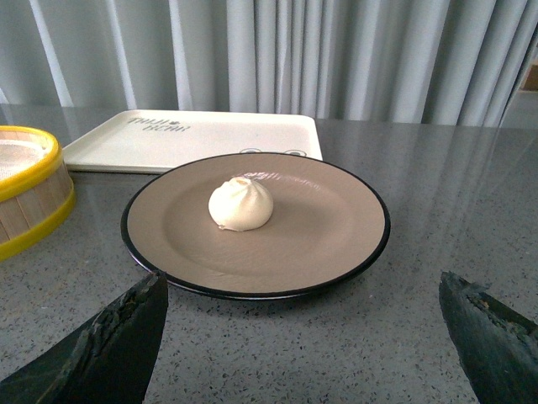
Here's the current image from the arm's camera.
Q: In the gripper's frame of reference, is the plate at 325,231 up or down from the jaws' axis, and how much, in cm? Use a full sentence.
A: The TCP, moving up or down in the gripper frame to center on the plate at 325,231, needs to go 10.1 centimetres down.
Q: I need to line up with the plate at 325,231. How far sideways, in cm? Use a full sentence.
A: To be in line with the plate at 325,231, the fingertips should slide 4.2 centimetres right.
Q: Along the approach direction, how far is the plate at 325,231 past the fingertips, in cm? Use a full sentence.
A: The gripper's remaining advance to be level with the plate at 325,231 is 17.3 centimetres.
